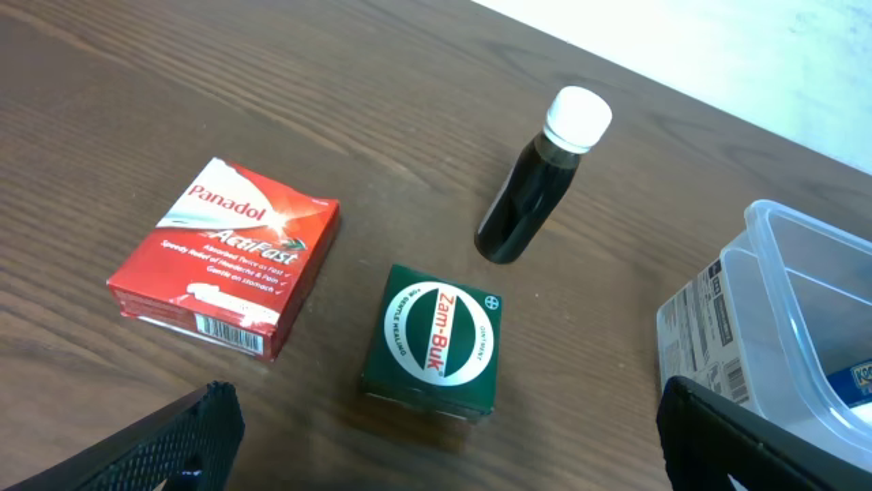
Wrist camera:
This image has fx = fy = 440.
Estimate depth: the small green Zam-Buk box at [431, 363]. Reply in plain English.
The distance between the lens and the small green Zam-Buk box at [431, 363] is 8.1 inches.
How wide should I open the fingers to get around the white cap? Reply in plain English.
To fit around the white cap, the fingers should spread 1.2 inches.
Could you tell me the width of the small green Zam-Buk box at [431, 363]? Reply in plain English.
The physical width of the small green Zam-Buk box at [431, 363] comes out to 2.4 inches.
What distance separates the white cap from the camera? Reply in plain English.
From where the picture was taken, the white cap is about 8.6 inches away.
